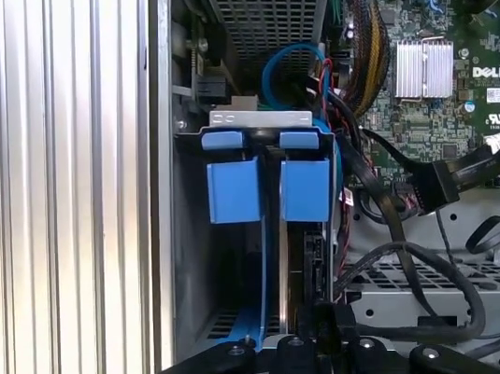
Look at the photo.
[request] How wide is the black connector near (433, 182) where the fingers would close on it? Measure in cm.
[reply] 1.3 cm
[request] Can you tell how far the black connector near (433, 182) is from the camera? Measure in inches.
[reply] 4.6 in
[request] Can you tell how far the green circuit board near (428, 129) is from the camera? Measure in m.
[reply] 0.292 m
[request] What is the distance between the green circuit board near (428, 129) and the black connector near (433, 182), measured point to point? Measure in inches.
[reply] 7.7 in
